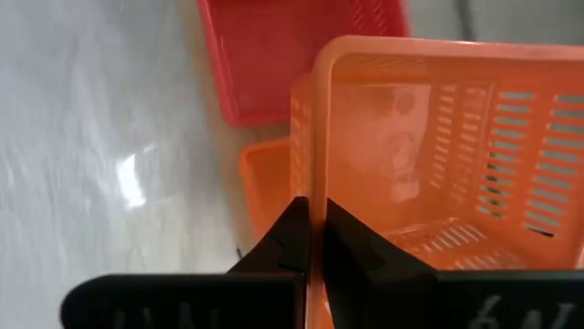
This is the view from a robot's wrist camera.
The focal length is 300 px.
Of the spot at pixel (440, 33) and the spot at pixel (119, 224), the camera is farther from the spot at pixel (440, 33).
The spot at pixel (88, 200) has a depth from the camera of 27.1 cm.
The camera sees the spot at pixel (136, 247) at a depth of 28.3 cm.
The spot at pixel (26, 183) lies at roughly 25.7 cm from the camera.
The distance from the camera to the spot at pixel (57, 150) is 26.4 cm.
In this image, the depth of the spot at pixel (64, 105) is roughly 26.5 cm.
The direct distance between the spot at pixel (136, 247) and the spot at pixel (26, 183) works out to 10.7 cm.
